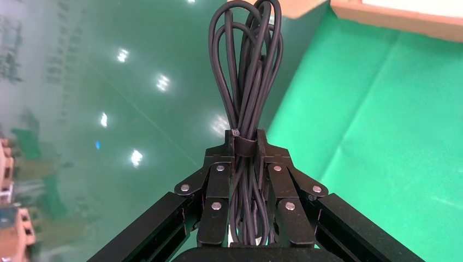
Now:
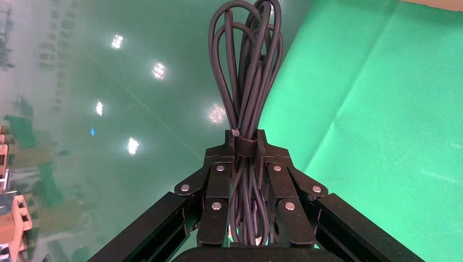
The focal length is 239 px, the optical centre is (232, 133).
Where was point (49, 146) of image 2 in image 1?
[54, 158]
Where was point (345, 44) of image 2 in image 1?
[350, 69]
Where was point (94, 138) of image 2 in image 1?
[98, 150]
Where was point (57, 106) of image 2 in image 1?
[63, 119]
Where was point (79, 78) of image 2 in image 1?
[86, 93]
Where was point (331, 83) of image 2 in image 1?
[337, 107]
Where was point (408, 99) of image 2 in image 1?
[413, 125]
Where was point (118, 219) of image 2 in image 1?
hidden
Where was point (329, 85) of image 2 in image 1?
[335, 109]
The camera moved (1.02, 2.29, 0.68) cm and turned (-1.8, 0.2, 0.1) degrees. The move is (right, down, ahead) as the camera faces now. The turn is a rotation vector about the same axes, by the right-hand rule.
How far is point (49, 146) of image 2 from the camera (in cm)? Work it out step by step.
In image 1: (54, 158)
Lens distortion: small
Corrected for the turn = (54, 158) rotated by (1.8, -0.2, -0.1) degrees = (53, 151)
Parallax in y = 151 - 146 = 5 px, too small to triangulate
Estimated depth ≈ 101.4 cm
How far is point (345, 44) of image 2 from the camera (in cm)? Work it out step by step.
In image 1: (350, 69)
Lens distortion: small
Corrected for the turn = (350, 69) rotated by (1.8, -0.2, -0.1) degrees = (350, 61)
Parallax in y = 61 - 44 = 17 px
Pixels from centre = 61 - 133 = -72 px
Depth = (focal length × move down - pixels from centre × move ahead) / parallax = (239 × 2.29 - (-72) × 0.68) / 17 = (547.31 - (-48.96)) / 17 = 596.27 / 17 = 35.1 cm
